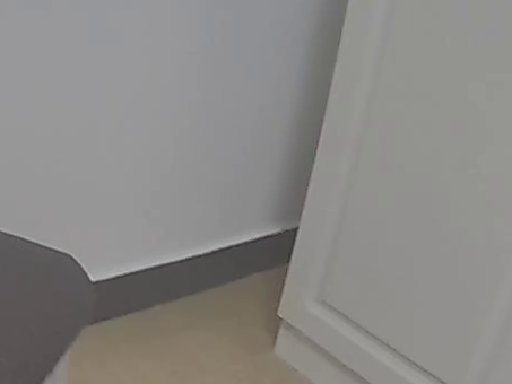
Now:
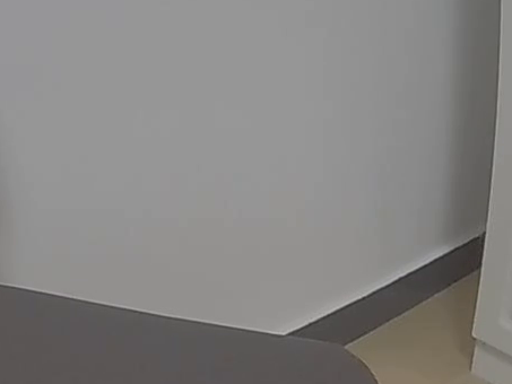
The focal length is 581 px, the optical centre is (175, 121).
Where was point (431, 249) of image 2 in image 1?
[251, 228]
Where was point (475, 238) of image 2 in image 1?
[292, 226]
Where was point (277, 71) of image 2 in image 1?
[117, 10]
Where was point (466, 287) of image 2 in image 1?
[280, 270]
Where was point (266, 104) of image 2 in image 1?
[99, 41]
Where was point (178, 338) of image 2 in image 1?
out of view
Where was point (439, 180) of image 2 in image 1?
[273, 160]
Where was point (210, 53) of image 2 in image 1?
out of view
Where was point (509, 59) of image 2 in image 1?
[349, 41]
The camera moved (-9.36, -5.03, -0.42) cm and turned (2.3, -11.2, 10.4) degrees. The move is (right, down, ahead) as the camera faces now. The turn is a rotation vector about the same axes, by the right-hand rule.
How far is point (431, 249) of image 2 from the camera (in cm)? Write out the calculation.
Same point in image 1: (251, 228)
Lens distortion: too large to triangulate
Depth by eye ~ 110.9 cm
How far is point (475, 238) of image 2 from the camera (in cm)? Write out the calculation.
Same point in image 1: (292, 226)
Lens distortion: too large to triangulate
Depth by eye ~ 117.6 cm
